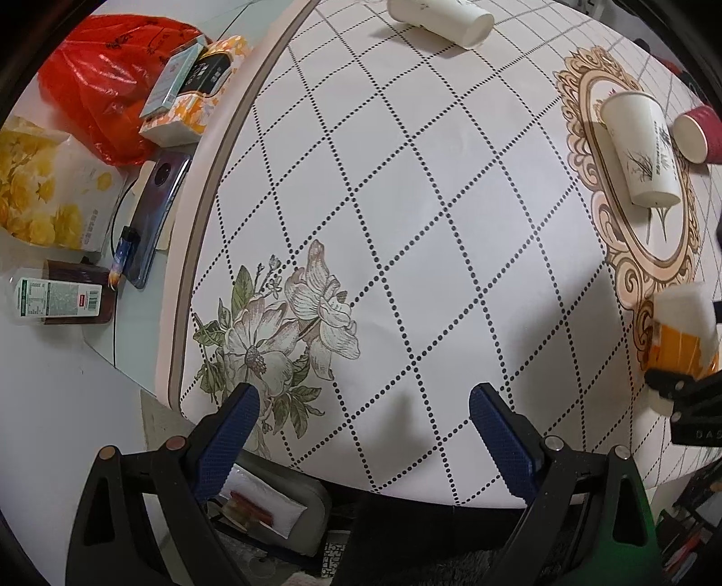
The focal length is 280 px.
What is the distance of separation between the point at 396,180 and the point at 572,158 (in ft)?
0.521

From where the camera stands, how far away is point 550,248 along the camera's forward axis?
0.544 feet

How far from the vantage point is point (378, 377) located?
0.190 metres

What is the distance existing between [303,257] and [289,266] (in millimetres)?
14

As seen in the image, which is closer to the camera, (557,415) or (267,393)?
(557,415)

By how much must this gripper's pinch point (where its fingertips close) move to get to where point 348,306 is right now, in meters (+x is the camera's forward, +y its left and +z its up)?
(0.065, 0.010, 0.035)

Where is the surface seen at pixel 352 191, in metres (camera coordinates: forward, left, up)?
(0.197, 0.008, 0.087)

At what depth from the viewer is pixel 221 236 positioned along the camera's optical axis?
0.726 feet

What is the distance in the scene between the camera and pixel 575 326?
0.161 m

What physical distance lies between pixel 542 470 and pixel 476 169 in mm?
195

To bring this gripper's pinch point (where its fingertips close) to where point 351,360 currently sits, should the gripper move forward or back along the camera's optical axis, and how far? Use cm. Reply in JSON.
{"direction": "forward", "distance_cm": 6.4}

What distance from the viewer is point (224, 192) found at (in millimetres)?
222

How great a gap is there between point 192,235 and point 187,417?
7.29 inches

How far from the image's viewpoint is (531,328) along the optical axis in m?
0.169

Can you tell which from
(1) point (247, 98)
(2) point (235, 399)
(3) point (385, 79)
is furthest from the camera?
(1) point (247, 98)

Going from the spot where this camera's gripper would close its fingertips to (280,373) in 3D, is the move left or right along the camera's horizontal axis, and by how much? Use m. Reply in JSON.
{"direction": "left", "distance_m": 0.065}

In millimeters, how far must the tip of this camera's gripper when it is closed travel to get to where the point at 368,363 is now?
62

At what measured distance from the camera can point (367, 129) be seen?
0.195m

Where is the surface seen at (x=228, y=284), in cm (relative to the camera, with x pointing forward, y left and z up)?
(21.8, 11.6, 2.0)

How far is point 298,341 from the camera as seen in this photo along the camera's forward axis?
20.4 cm

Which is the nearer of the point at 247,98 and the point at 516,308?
the point at 516,308

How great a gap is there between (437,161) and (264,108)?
18.5 cm

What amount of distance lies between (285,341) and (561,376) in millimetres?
212

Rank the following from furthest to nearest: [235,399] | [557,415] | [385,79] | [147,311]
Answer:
1. [147,311]
2. [385,79]
3. [557,415]
4. [235,399]

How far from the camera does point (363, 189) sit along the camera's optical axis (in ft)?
0.639

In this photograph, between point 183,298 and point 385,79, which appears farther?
point 183,298

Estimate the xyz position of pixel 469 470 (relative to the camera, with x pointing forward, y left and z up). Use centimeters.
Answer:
(17.3, -8.2, -12.4)
